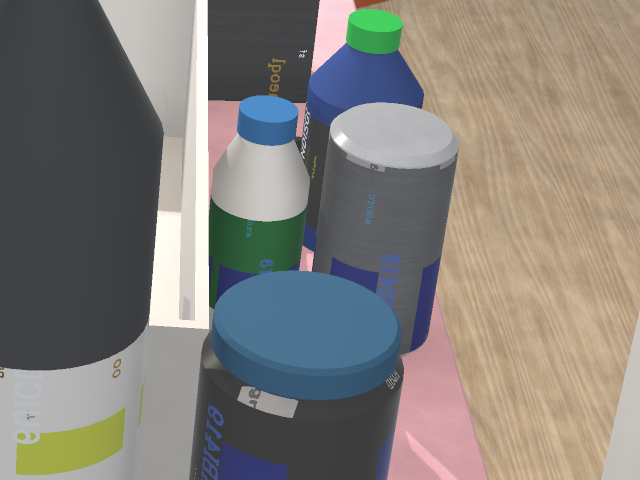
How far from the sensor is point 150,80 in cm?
118.6

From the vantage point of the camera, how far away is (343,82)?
1065mm

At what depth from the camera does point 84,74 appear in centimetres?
67.4

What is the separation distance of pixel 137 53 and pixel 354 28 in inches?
6.86

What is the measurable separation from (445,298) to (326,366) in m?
1.55

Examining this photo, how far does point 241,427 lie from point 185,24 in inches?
18.35

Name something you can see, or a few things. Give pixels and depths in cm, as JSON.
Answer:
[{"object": "can", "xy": [388, 207], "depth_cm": 97.0}, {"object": "jar", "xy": [298, 382], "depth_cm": 73.6}]

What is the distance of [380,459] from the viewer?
77.4 centimetres

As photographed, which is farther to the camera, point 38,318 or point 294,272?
point 294,272

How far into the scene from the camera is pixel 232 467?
2.501 ft

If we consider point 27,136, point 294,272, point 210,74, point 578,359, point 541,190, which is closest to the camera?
point 27,136

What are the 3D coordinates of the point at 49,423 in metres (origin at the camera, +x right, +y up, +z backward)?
(-0.100, -0.068, -0.723)

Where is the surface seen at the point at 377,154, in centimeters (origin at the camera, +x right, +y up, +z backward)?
(2.8, 4.2, -96.0)

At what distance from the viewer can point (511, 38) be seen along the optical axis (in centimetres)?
295.7

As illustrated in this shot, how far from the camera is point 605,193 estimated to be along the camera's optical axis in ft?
8.39

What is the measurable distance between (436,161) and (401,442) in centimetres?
14.0

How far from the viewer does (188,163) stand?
105.1 cm
